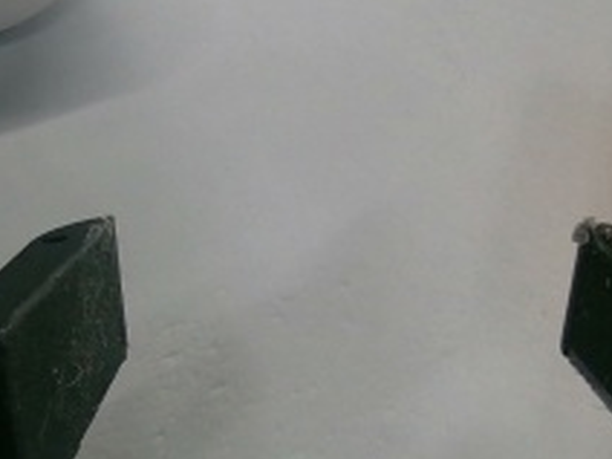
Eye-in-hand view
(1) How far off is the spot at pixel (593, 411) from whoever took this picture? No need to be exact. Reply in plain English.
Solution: The camera is separated from the spot at pixel (593, 411) by 6 in.
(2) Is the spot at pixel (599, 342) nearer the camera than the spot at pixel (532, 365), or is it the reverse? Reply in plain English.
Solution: Depth-wise, of the spot at pixel (599, 342) and the spot at pixel (532, 365), the nearer is the spot at pixel (599, 342).
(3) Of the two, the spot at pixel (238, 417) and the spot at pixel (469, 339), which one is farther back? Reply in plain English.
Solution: Between the spot at pixel (469, 339) and the spot at pixel (238, 417), the one that lies farther from the camera is the spot at pixel (469, 339).
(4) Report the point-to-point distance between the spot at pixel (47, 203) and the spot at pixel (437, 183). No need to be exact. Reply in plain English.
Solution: Taking depth into account, the spot at pixel (47, 203) and the spot at pixel (437, 183) are 4 in apart.
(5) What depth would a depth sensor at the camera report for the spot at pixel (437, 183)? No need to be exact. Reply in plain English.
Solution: In camera coordinates, the spot at pixel (437, 183) has a depth of 7 in.
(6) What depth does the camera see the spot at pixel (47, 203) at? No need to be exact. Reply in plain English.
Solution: The depth of the spot at pixel (47, 203) is 6 in.
